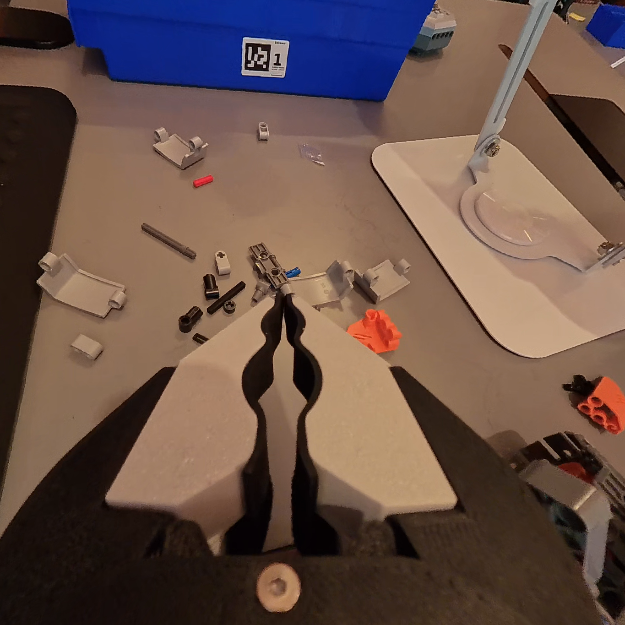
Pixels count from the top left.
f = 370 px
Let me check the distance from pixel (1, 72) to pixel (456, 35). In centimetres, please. 53.7 cm
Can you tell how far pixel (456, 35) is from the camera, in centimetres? 53.8 cm
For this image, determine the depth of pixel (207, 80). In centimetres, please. 34.3 cm
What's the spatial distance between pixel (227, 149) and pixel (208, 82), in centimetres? 8.7 cm
